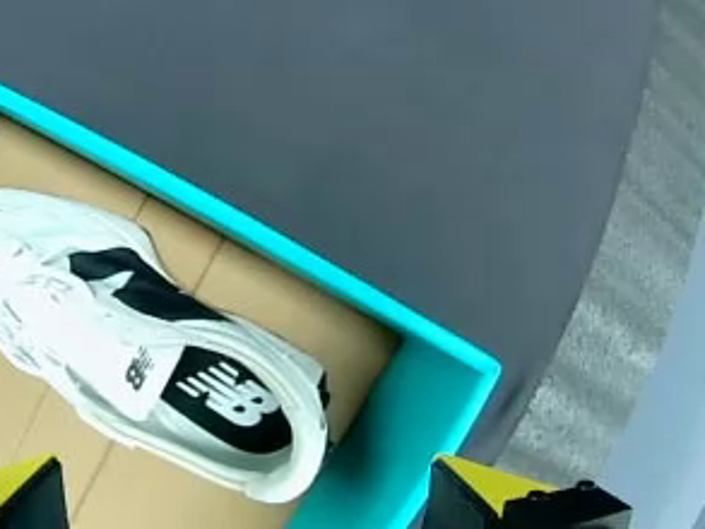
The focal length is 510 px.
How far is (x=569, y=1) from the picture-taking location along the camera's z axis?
0.416 meters

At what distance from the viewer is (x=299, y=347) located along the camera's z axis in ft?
1.152

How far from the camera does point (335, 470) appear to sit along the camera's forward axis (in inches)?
13.40

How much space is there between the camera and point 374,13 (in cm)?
37.6

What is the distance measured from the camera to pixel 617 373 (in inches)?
16.36

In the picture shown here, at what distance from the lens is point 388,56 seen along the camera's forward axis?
0.377 metres

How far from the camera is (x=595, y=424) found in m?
0.410

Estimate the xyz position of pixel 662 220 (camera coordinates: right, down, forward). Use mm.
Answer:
(308, -43, 430)

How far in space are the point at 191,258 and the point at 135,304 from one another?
0.091 m

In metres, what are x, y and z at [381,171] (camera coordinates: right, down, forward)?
(0.022, -0.068, 0.373)

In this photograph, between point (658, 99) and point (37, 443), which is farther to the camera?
point (658, 99)

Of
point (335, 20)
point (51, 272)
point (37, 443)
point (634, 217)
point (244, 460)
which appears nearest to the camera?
point (51, 272)

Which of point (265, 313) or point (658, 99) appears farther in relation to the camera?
point (658, 99)

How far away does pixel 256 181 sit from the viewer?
35.5cm

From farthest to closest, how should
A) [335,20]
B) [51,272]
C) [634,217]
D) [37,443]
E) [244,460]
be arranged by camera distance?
[634,217] → [335,20] → [37,443] → [244,460] → [51,272]

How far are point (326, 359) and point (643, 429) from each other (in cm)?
33.3

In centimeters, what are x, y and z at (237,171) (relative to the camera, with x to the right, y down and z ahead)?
(-8.1, -6.7, 35.2)

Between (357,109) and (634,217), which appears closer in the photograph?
(357,109)

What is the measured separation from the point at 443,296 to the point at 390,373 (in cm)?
7.4

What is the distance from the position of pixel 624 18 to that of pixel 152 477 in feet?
1.989

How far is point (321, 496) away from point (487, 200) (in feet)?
0.826

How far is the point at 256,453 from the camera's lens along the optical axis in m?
0.293

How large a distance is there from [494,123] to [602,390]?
250mm
